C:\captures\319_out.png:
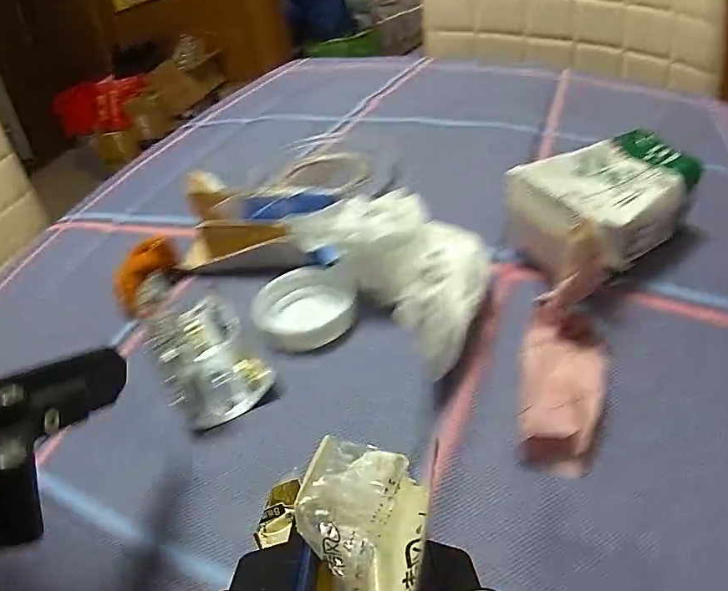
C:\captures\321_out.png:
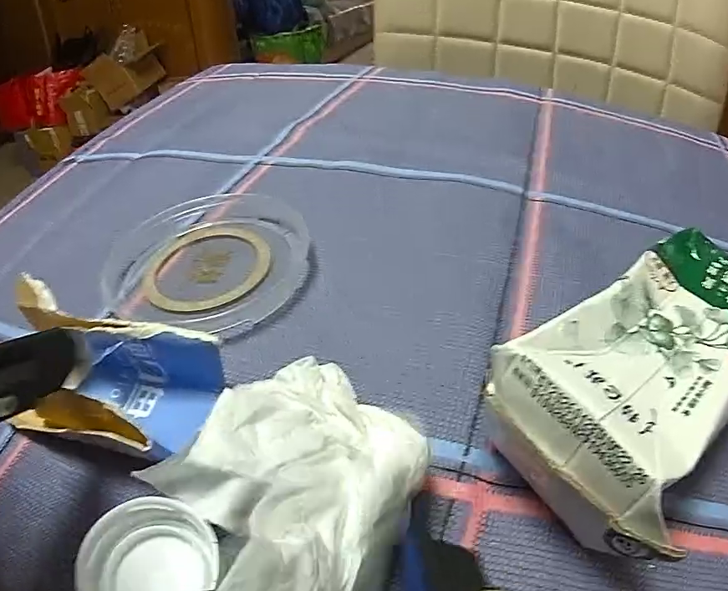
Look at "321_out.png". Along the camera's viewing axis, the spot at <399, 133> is 31 centimeters out.
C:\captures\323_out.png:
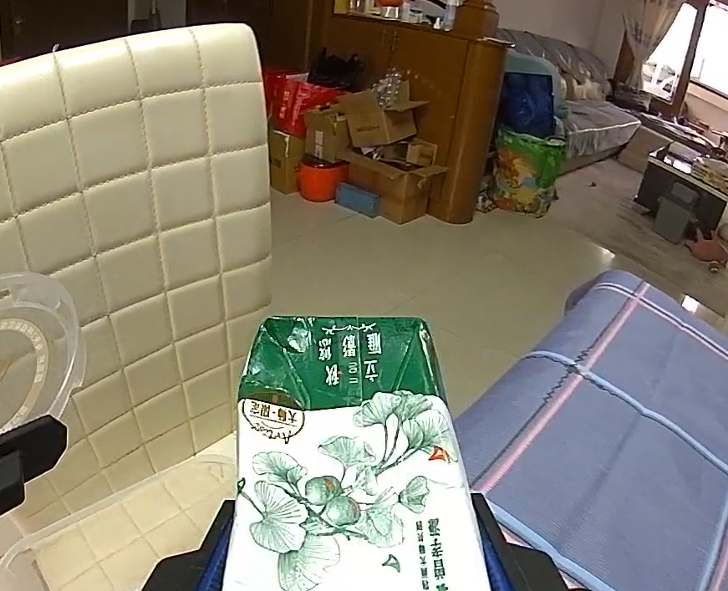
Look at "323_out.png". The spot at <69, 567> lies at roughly 46 centimeters from the camera.
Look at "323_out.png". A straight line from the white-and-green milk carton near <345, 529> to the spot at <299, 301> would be 164 centimeters long.
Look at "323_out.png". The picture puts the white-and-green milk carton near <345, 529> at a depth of 9 centimeters.
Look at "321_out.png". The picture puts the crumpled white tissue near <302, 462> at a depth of 11 centimeters.
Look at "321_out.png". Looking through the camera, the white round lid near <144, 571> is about 11 centimeters away.
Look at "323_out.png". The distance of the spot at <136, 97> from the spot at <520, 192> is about 233 centimeters.
